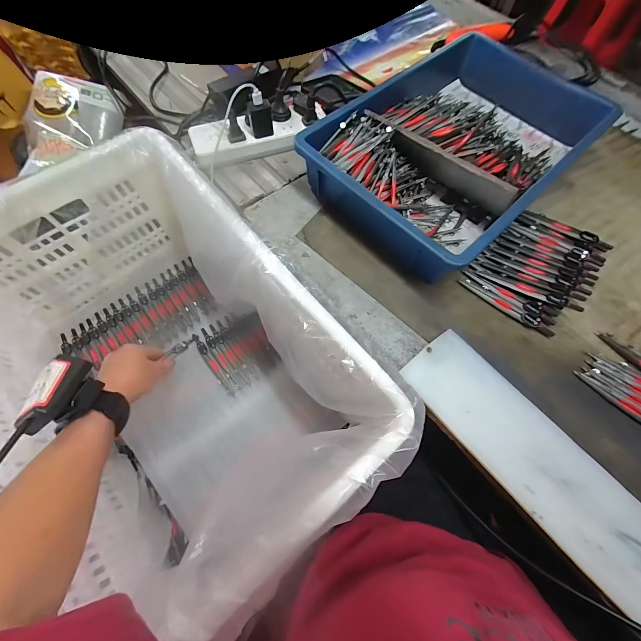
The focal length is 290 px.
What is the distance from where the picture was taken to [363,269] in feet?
1.344

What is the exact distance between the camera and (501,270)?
1.324 feet

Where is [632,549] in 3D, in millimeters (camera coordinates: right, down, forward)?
(301, 222, 282)

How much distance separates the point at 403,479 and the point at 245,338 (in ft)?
1.060

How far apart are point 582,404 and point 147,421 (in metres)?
0.588

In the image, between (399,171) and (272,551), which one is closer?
(272,551)

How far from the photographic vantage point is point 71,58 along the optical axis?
69.1 centimetres

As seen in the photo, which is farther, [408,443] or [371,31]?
[371,31]

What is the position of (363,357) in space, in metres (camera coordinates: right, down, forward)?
(0.038, 0.033, 0.263)

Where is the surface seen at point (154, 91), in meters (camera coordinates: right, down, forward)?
(-0.319, -0.440, 0.558)

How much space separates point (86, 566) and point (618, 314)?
2.275ft

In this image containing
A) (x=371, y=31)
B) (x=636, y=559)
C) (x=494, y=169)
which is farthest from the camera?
(x=371, y=31)

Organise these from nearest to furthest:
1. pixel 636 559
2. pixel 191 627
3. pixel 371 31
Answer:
pixel 191 627 < pixel 636 559 < pixel 371 31

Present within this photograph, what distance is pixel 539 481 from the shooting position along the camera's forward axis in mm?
301

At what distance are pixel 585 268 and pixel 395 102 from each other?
391mm

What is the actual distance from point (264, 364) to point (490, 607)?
0.377 m

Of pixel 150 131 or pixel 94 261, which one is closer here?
pixel 150 131

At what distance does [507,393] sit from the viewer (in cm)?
33.7

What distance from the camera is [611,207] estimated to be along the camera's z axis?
49.3 cm

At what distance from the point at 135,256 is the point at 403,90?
20.92 inches

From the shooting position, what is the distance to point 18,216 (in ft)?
1.159

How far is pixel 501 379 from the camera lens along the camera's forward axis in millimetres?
344

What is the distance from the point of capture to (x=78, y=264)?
0.440 m
